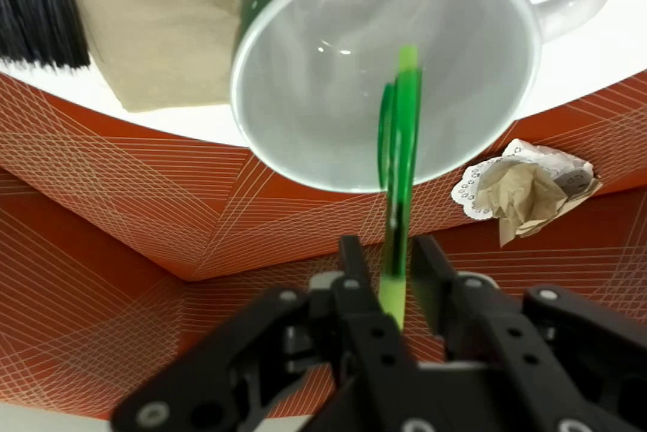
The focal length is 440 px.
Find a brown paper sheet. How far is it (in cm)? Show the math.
Pixel: (524, 198)
Endpoints: (517, 161), (554, 219)
Size in the image = sqrt((554 - 517)^2 + (219 - 161)^2) = 69 px
Physical size ≈ 12.5 cm
Distance = focal length * physical size / size in the image = 440 * 12.5 / 69 = 79.7 cm
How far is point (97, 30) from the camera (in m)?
0.239
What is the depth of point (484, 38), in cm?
18.6
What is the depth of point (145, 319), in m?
1.025
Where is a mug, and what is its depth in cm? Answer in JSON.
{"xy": [319, 45], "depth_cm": 24.3}
